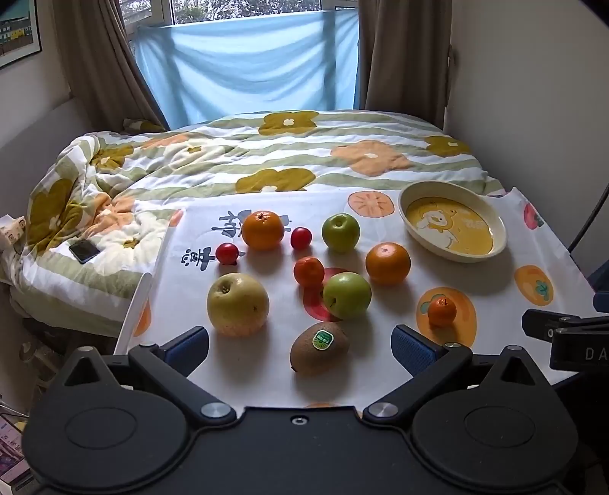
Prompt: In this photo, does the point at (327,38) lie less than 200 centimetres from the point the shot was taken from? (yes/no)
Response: Yes.

